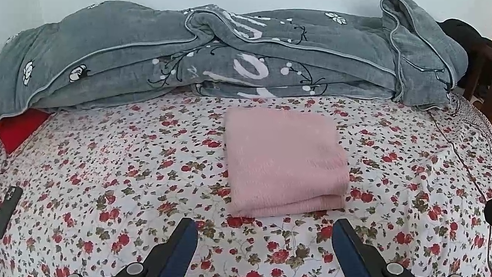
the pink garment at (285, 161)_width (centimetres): 19.1
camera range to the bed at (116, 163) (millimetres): 408
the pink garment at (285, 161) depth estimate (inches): 13.9
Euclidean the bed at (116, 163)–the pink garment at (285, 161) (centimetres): 33.9
